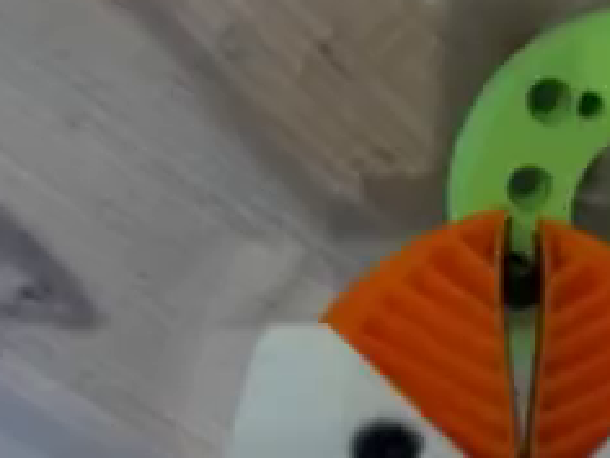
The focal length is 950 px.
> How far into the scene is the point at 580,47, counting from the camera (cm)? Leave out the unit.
20
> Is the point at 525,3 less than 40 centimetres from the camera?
Yes.
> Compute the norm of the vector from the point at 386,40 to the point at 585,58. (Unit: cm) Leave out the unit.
5
